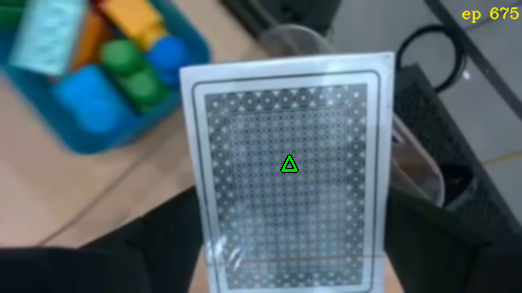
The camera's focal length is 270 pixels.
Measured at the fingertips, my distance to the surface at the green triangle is 2.5 centimetres.
